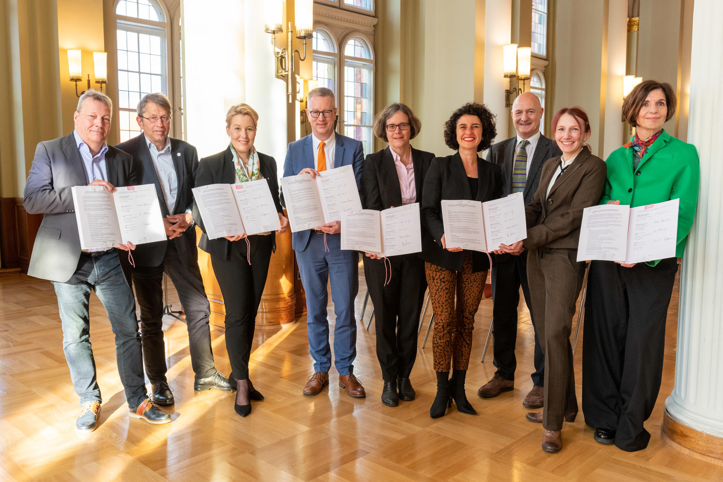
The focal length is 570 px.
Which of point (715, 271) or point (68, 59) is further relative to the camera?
point (68, 59)

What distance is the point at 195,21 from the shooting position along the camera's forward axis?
5.02 m

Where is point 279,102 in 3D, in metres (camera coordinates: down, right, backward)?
(-1.28, -0.76, -5.34)

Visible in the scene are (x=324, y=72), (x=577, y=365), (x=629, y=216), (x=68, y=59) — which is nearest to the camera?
(x=629, y=216)

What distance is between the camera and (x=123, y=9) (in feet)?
27.5

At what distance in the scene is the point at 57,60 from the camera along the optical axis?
7520 mm

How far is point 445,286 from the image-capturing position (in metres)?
2.97

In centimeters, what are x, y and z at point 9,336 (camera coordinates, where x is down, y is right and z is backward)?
(78, -288, -470)

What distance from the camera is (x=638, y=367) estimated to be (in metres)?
2.59

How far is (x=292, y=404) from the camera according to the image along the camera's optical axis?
10.8 ft

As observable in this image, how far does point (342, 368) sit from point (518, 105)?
186 cm

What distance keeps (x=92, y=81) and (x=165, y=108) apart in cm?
542

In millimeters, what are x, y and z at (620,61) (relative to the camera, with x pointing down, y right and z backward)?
(-3397, 4904, -10867)

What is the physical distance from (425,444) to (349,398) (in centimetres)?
73

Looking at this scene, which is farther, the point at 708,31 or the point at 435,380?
the point at 435,380

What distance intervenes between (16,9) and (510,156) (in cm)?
713

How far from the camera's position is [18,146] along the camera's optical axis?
7645 mm

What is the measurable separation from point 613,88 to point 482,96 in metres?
5.74

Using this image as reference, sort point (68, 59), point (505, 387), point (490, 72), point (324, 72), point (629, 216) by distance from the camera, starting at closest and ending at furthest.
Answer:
1. point (629, 216)
2. point (505, 387)
3. point (490, 72)
4. point (68, 59)
5. point (324, 72)

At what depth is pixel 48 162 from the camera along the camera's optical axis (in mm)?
2725

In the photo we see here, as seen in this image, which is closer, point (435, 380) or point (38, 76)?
point (435, 380)

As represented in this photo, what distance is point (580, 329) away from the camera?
505cm

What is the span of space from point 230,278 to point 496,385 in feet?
5.46
